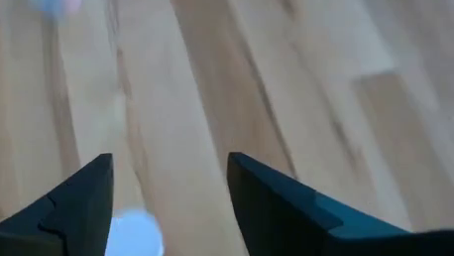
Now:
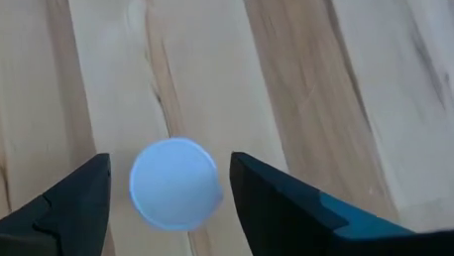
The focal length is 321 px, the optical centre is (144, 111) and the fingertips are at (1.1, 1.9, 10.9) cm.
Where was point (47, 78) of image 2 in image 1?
[52, 160]
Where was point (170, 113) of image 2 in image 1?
[145, 184]
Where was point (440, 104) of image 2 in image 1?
[355, 174]
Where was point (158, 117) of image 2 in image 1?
[136, 187]
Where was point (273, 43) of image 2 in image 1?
[223, 128]
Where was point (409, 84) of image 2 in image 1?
[331, 159]
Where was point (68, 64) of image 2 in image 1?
[69, 149]
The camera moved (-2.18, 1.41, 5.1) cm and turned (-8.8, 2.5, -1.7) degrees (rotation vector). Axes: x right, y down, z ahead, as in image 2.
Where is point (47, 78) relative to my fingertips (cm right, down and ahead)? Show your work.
Match in image 1: (52, 160)
Lens distortion: small
Without the rotation = (52, 160) rotated by (8.8, -2.5, 1.7) degrees = (37, 108)
Shift in y = 108 - 78 = 30 px
Pixels from centre = 108 - 111 = -3 px
Depth = (focal length * move down - pixels from centre * move ahead) / shift = (321 * 1.41 - (-3) * 5.1) / 30 = (452.61 - (-15.3)) / 30 = 467.91 / 30 = 15.6 cm
Right of the camera = (x - centre x) * depth / focal length = (47 - 144) * 15.6 / 321 = -4.7 cm
Down from the camera = (y - centre y) * depth / focal length = (78 - 111) * 15.6 / 321 = -1.6 cm
Offset = (right, down, depth) - fingertips = (-4.7, -1.6, 15.6) - (1.1, 1.9, 10.9) = (-5.8, -3.5, 4.7) cm
Between the fingers? no
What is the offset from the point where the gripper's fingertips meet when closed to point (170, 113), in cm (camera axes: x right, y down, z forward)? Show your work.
Match in image 1: (145, 184)
Lens distortion: small
Without the rotation = (145, 184) rotated by (8.8, -2.5, 1.7) degrees = (130, 133)
Shift in x = 130 - 170 = -40 px
Pixels from centre = 130 - 144 = -14 px
Depth = (focal length * move right - pixels from centre * move ahead) / shift = (321 * (-2.18) - (-14) * 5.1) / (-40) = (-699.78 - (-71.4)) / (-40) = -628.38 / (-40) = 15.7 cm
Right of the camera = (x - centre x) * depth / focal length = (170 - 144) * 15.7 / 321 = 1.3 cm
Down from the camera = (y - centre y) * depth / focal length = (113 - 111) * 15.7 / 321 = 0.1 cm
Offset = (right, down, depth) - fingertips = (1.3, 0.1, 15.7) - (1.1, 1.9, 10.9) = (0.2, -1.8, 4.8) cm
Between the fingers? no
